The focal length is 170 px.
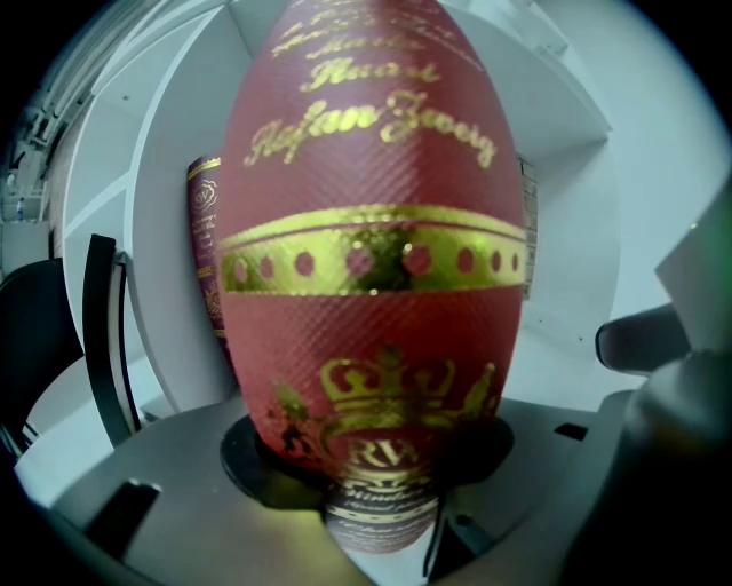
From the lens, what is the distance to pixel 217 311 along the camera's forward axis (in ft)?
0.433
